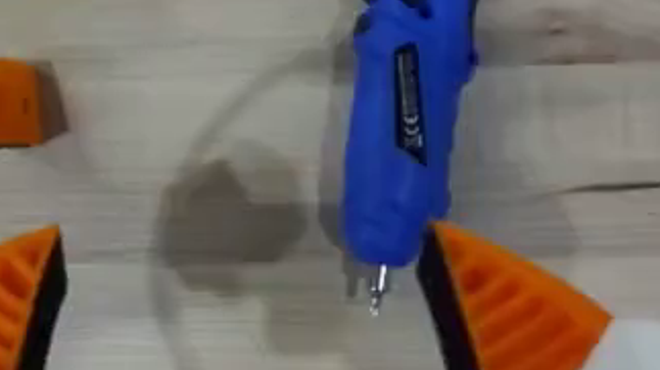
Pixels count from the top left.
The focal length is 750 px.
Input: Depth reading at pixel (466, 50), in inches? Digits only.
Output: 13
Input: Depth reading at pixel (405, 326), in inches? Digits only.
Output: 15
Input: Depth reading at pixel (368, 162), in inches? Digits only.
Output: 13
Input: Depth reading at pixel (658, 283), in inches? Digits only.
Output: 15
Input: Depth reading at pixel (150, 305), in inches? Digits only.
Output: 14
Input: Depth reading at pixel (182, 160), in inches? Digits only.
Output: 14
Input: What is the distance between the camera and pixel (238, 160), in inches? Digits only.
Output: 14
Input: Please compute the straight-line distance between pixel (238, 160) and pixel (182, 160). (in inches) Digits only.
Output: 1
